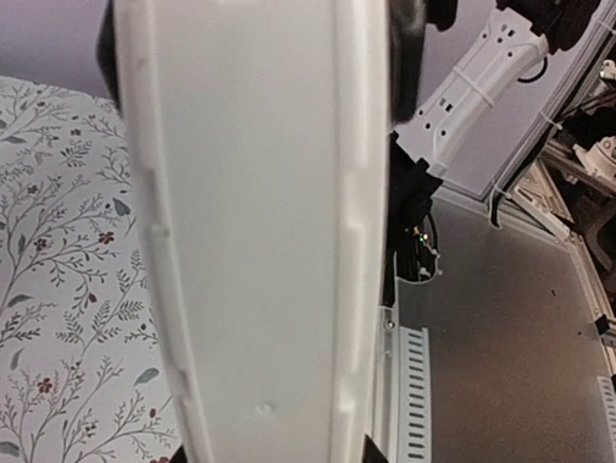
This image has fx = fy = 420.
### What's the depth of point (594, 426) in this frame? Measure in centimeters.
It's 45 cm away.

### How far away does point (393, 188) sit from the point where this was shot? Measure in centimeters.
Roughly 44 cm from the viewpoint.

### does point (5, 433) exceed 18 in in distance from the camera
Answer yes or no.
No

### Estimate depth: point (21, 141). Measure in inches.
I'd say 19 in.

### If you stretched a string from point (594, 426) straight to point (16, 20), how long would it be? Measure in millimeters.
My estimate is 1135 mm.

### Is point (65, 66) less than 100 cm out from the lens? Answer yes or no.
Yes

